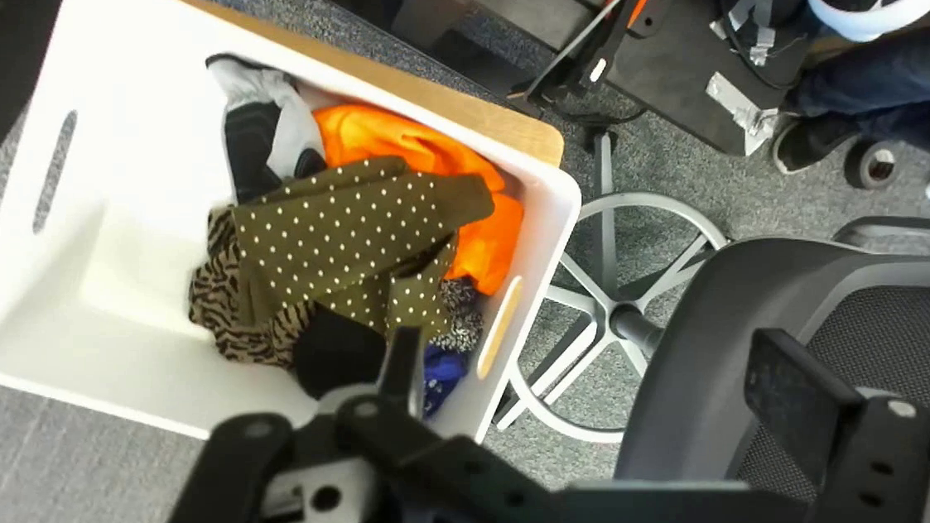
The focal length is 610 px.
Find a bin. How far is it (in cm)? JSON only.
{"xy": [82, 335], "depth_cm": 51.2}
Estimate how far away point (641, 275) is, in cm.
142.7
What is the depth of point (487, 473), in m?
0.090
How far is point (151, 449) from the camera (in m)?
1.257
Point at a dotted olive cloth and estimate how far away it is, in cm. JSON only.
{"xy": [339, 244], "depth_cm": 50.7}
